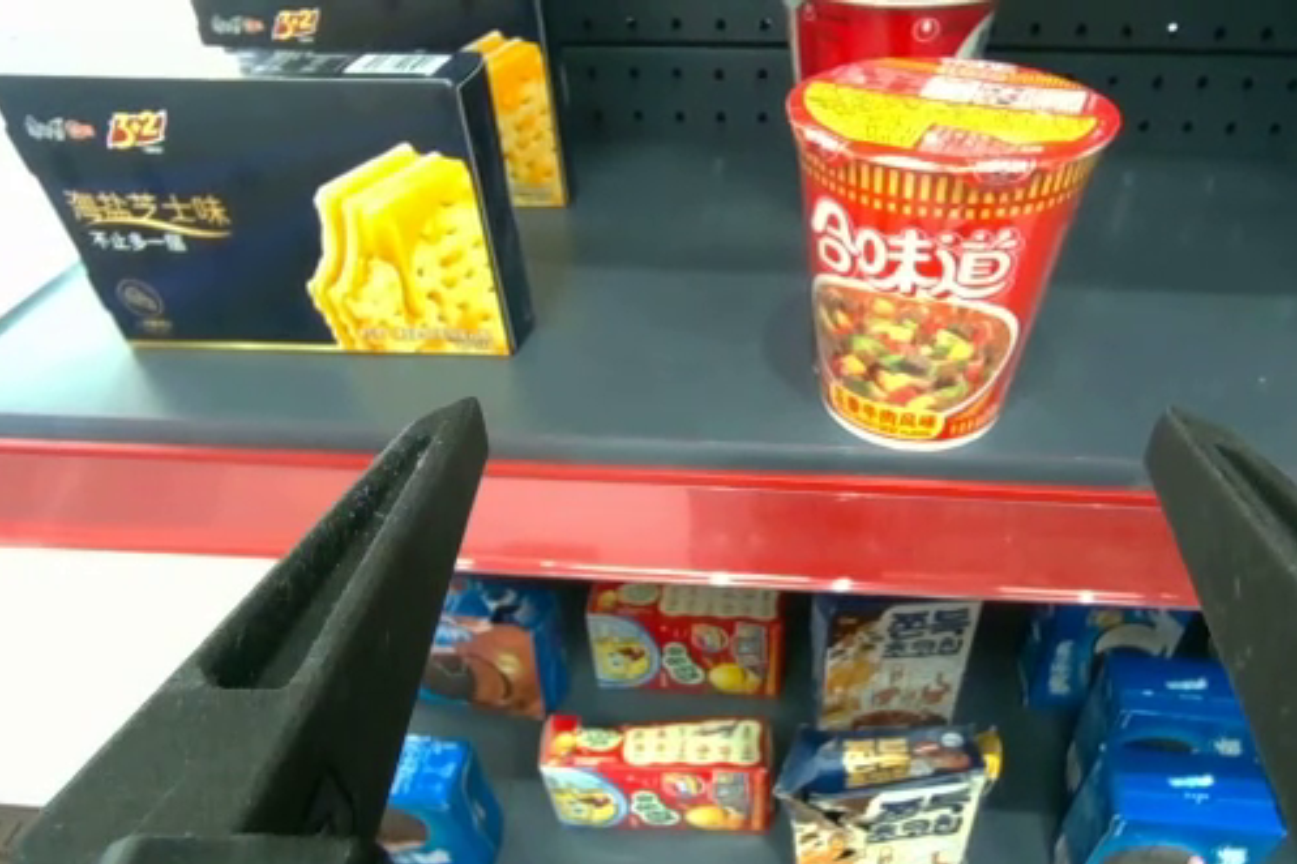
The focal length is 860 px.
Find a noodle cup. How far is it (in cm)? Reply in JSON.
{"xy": [953, 249], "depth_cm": 23.6}
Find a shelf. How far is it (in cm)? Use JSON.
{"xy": [671, 366], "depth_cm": 32.3}
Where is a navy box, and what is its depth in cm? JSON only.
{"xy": [280, 212], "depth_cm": 29.4}
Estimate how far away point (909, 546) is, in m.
0.29
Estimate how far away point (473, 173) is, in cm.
28.3
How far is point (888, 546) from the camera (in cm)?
29.1
